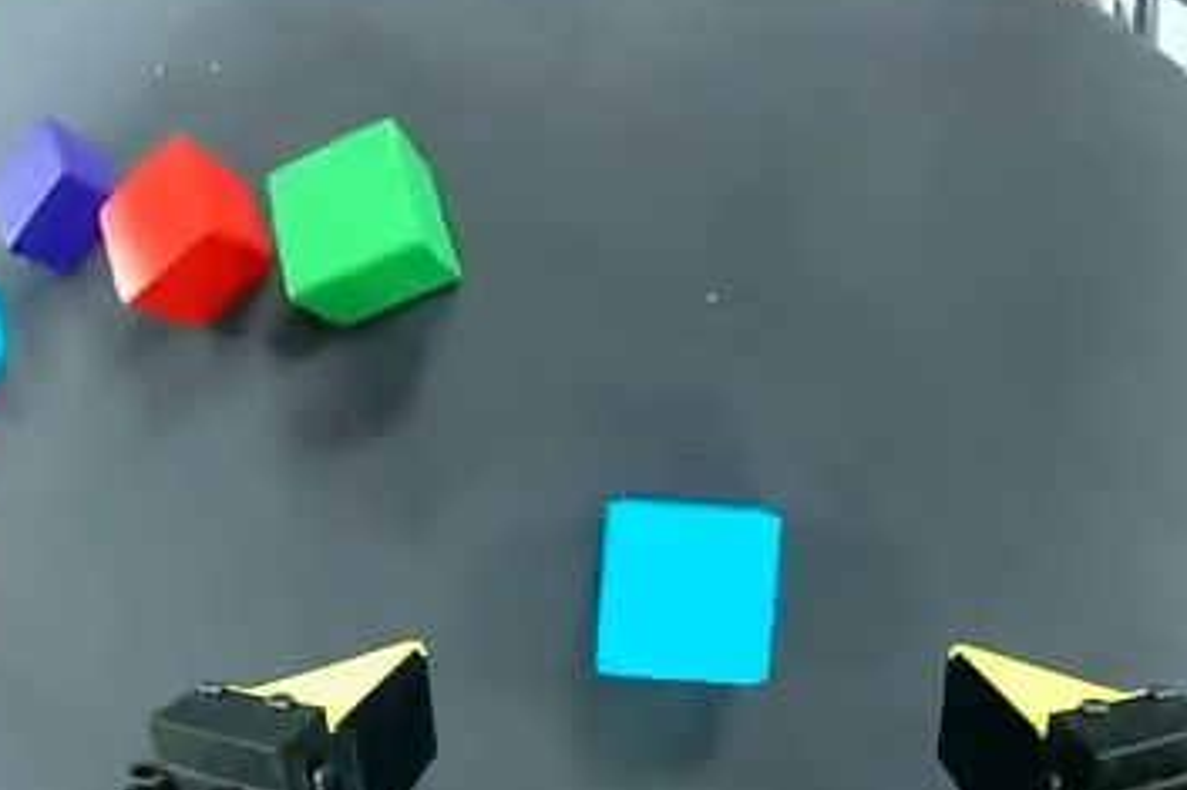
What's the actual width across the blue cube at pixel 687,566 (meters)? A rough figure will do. approx. 0.03 m
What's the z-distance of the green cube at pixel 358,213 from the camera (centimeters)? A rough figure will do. approx. 12 cm
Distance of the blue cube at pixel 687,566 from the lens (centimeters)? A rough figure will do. approx. 12 cm
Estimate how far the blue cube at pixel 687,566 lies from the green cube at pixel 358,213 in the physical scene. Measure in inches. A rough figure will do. approx. 4 in
